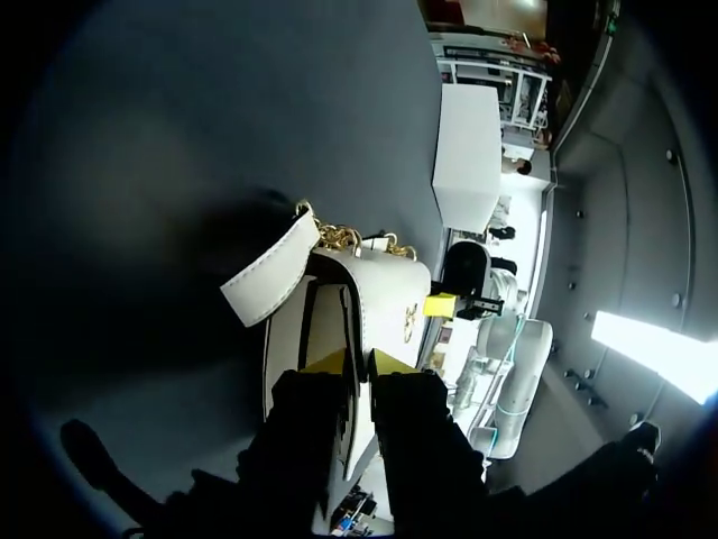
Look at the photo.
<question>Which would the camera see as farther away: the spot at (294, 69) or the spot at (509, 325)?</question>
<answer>the spot at (509, 325)</answer>
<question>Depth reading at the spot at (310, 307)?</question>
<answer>11.3cm</answer>
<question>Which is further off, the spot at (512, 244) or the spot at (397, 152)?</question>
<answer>the spot at (512, 244)</answer>
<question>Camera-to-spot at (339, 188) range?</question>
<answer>16.9cm</answer>
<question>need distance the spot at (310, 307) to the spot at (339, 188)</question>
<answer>9.7cm</answer>
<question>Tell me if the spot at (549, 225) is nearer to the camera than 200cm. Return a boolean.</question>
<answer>false</answer>
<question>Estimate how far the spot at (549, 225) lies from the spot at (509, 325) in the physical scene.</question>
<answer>529.2cm</answer>
